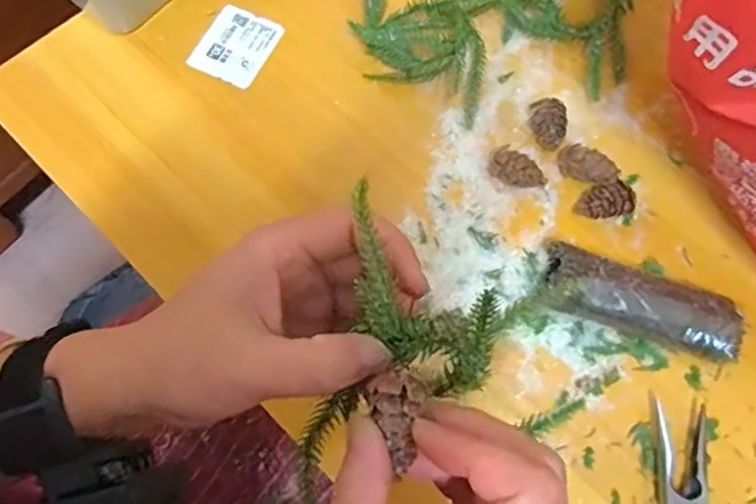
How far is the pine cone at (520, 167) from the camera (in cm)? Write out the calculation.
Opposite edges: (489, 158), (546, 182)
Real size ≈ 3.9 cm
Size in pixels = √((546 − 489)² + (182 − 158)²) = 62 px
Focal length ≈ 640 px
Distance from the camera = focal length × real size / size in pixels = 640 × 3.9 / 62 = 40.3 cm
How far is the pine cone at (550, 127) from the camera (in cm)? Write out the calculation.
Opposite edges: (547, 97), (548, 151)
Real size ≈ 3.5 cm
Size in pixels = √((548 − 547)² + (151 − 97)²) = 54 px
Distance from the camera = focal length × real size / size in pixels = 640 × 3.5 / 54 = 41.5 cm
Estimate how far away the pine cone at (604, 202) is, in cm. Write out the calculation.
Opposite edges: (573, 205), (636, 199)
Real size ≈ 3.9 cm
Size in pixels = √((636 − 573)² + (205 − 199)²) = 63 px
Distance from the camera = focal length × real size / size in pixels = 640 × 3.9 / 63 = 39.6 cm
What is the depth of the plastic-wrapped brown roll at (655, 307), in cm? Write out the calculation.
Opposite edges: (546, 270), (743, 337)
Real size ≈ 11.9 cm
Size in pixels = √((743 − 546)² + (337 − 270)²) = 208 px
Distance from the camera = focal length × real size / size in pixels = 640 × 11.9 / 208 = 36.6 cm
